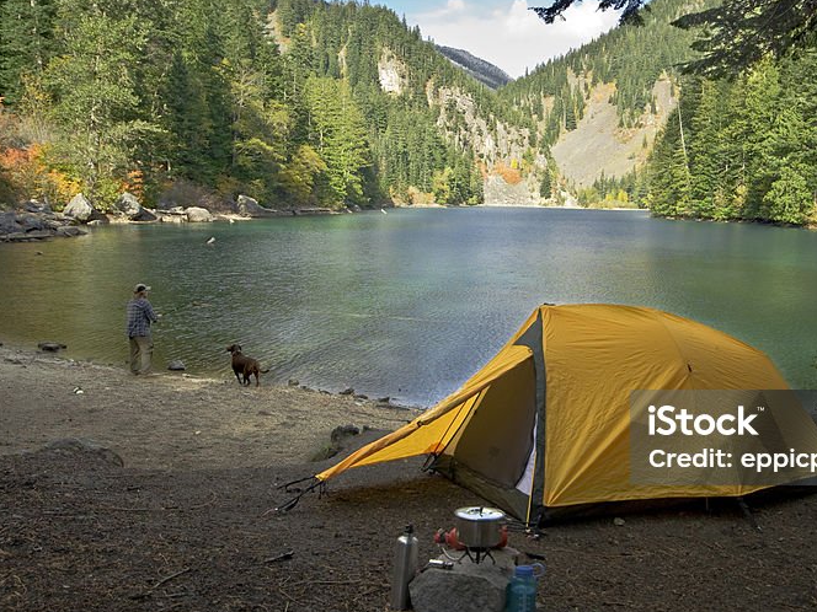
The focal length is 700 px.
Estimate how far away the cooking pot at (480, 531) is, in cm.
382.0
